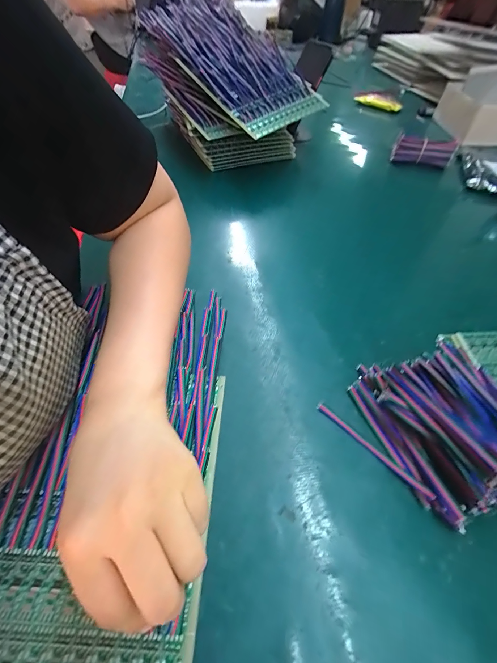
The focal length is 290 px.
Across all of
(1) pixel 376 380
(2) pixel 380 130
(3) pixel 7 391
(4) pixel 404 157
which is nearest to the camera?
(3) pixel 7 391

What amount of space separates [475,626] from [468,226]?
577 millimetres

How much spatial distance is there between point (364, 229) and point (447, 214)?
0.487ft

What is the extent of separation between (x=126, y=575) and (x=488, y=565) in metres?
0.221

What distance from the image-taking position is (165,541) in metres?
0.138

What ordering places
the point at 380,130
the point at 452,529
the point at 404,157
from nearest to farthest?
the point at 452,529
the point at 404,157
the point at 380,130

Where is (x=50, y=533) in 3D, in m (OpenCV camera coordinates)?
(-0.129, 0.132, 0.187)

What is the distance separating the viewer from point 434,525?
19.8cm

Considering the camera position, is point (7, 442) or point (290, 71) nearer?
point (7, 442)

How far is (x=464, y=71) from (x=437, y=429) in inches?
36.28

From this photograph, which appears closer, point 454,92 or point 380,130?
point 454,92

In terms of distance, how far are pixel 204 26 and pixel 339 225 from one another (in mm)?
410

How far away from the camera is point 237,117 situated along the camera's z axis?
0.425 m

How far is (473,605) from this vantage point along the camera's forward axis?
174 mm

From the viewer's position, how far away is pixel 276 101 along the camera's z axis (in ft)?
1.482

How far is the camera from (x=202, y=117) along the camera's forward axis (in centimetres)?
45.5

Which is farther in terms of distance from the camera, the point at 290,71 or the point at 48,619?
the point at 290,71

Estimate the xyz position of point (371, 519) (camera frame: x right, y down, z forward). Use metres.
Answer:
(0.087, 0.133, 0.204)

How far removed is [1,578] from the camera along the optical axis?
0.172 meters

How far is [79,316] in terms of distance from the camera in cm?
21.9

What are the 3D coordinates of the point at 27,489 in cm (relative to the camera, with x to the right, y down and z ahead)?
(-15.5, 11.1, 20.2)

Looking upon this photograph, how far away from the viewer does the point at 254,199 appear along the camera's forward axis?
0.667m

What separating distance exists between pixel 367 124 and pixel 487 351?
74.9 centimetres
